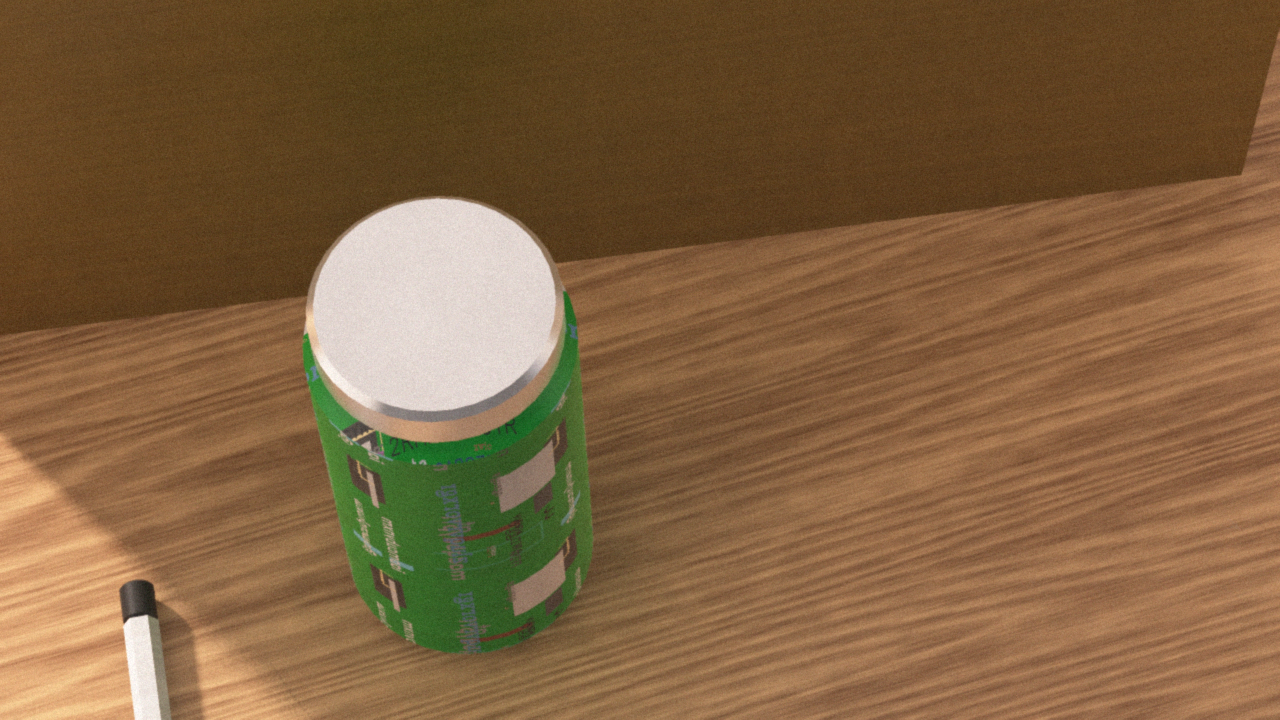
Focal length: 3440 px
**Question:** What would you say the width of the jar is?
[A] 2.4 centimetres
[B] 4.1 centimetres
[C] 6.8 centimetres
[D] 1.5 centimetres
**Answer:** C

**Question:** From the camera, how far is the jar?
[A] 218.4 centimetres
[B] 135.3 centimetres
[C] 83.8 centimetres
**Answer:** C

